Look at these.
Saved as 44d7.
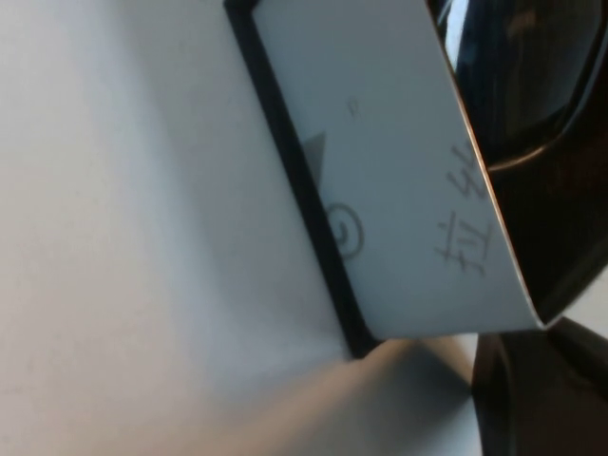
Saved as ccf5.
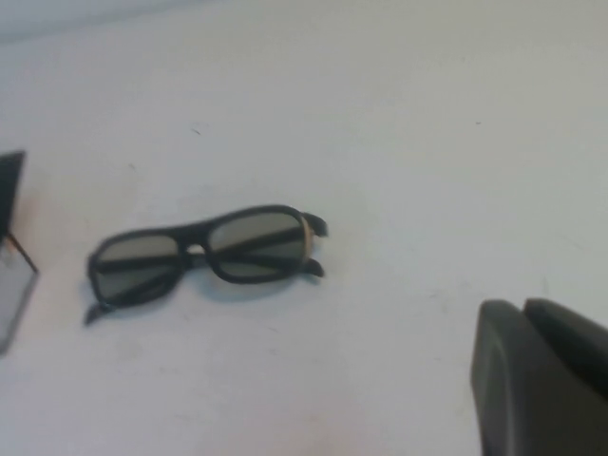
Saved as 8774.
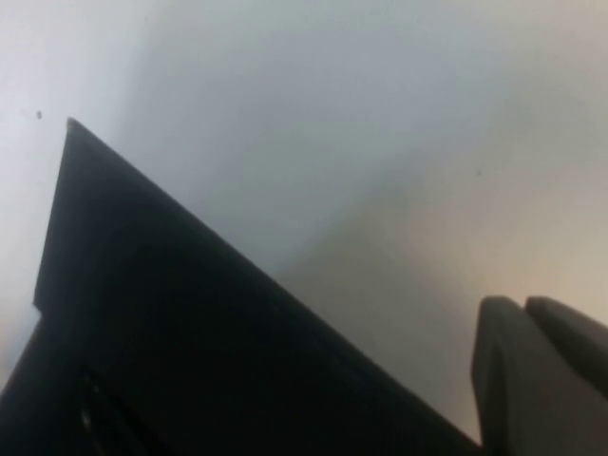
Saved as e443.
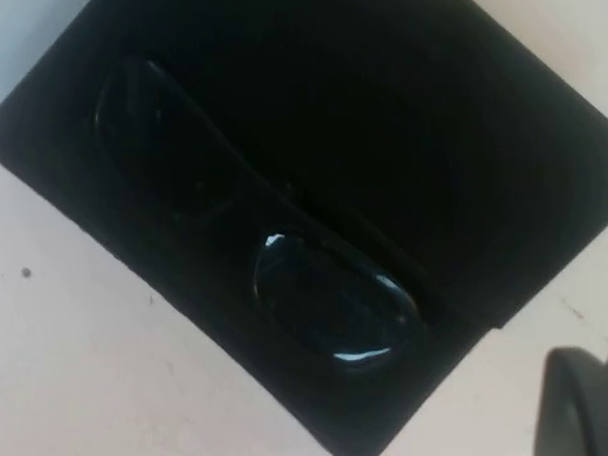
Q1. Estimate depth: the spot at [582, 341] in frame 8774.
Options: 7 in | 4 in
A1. 4 in

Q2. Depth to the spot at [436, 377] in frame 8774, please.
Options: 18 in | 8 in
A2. 8 in

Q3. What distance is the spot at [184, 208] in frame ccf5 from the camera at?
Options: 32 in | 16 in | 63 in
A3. 16 in

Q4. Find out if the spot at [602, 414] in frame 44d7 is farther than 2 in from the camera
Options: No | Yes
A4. Yes

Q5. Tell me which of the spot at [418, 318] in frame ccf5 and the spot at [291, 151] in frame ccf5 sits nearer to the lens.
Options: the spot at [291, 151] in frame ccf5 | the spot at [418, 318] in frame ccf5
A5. the spot at [418, 318] in frame ccf5

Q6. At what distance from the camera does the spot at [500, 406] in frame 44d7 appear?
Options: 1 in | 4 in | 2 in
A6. 4 in

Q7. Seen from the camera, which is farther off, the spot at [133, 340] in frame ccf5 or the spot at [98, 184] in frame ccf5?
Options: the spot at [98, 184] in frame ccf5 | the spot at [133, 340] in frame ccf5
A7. the spot at [98, 184] in frame ccf5

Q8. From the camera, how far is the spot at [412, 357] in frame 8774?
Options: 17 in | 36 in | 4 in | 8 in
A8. 8 in

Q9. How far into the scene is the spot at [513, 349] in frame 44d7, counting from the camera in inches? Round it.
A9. 4 in

